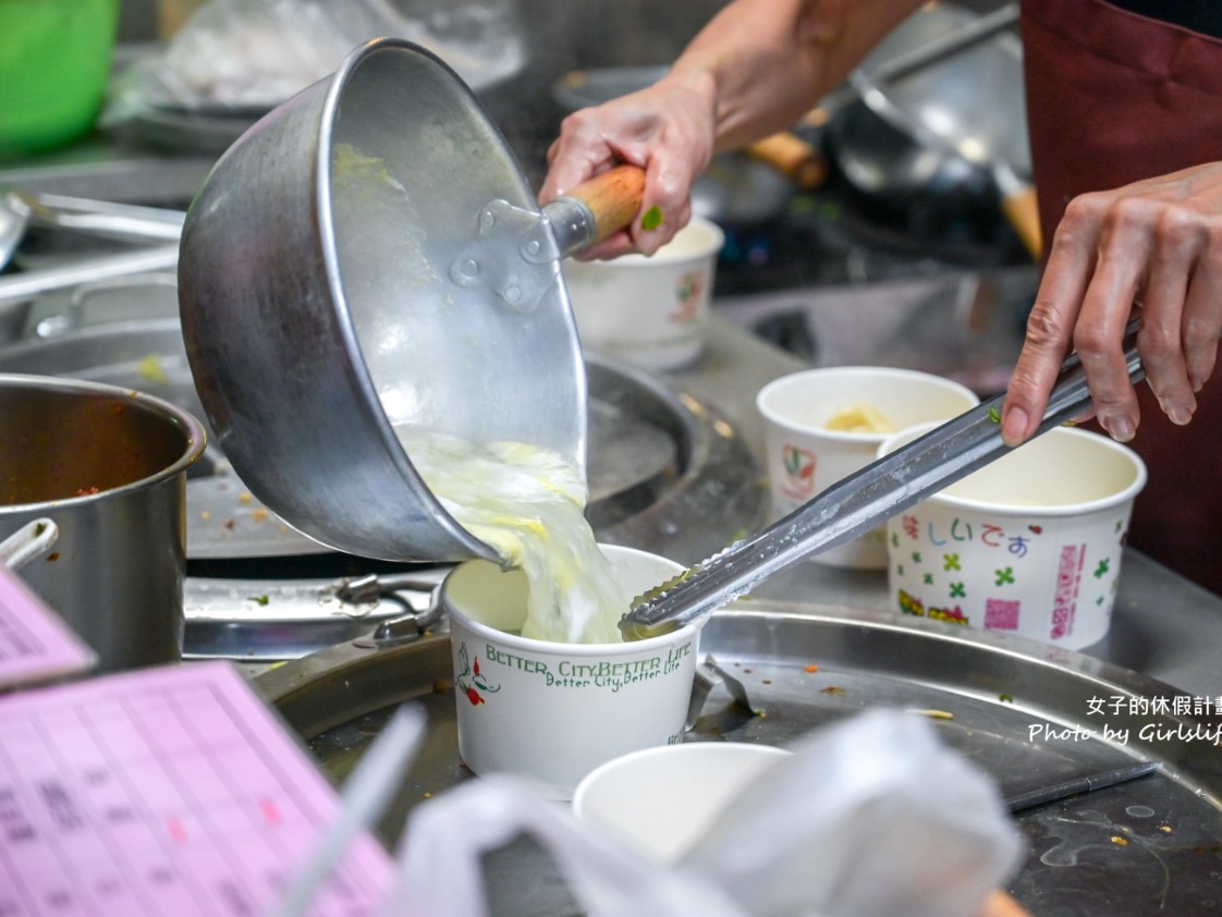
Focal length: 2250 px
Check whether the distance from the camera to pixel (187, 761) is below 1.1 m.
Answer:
Yes.
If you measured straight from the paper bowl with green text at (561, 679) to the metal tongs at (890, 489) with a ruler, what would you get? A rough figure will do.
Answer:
Around 0.17 m.
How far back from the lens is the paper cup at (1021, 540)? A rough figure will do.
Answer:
Maybe 1.17 m.
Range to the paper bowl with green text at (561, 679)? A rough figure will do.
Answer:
1.00 m from the camera.
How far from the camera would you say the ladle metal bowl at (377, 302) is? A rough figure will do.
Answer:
Maybe 1.09 m.
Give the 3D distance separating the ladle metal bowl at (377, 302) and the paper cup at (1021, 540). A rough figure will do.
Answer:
Roughly 0.35 m.
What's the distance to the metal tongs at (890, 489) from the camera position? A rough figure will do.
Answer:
Around 1.03 m.
